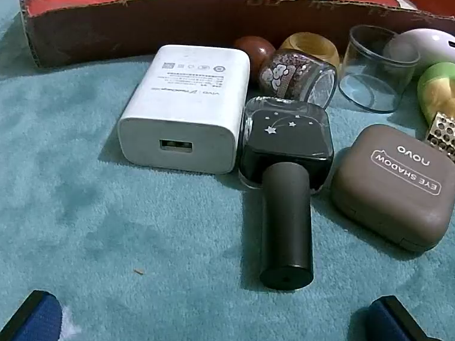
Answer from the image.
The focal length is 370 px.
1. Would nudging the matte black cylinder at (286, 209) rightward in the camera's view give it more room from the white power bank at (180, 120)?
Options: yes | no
yes
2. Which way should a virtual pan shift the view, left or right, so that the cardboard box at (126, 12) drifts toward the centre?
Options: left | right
left
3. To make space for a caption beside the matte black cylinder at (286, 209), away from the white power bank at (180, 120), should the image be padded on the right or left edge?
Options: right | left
right
